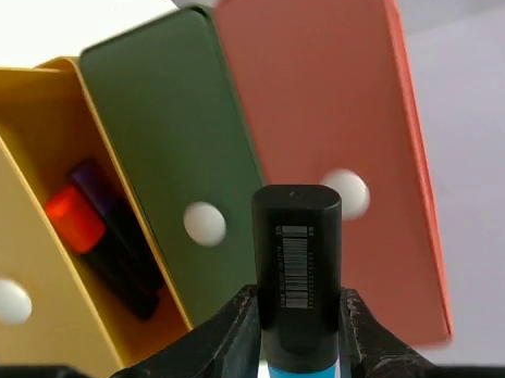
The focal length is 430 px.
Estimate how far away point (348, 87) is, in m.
0.18
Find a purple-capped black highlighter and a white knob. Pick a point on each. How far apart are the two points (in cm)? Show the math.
Purple-capped black highlighter: at (86, 175), depth ≈ 27.2 cm
White knob: at (5, 299), depth ≈ 18.6 cm
Gap across the image ≈ 7.0 cm
Depth gap = 27.2 - 18.6 = 8.6 cm
Total distance = √(gap across the image² + depth gap²) = √(7.0² + 8.6²) = 11.1 cm
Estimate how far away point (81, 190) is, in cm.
26.5
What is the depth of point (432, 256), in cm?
21.0
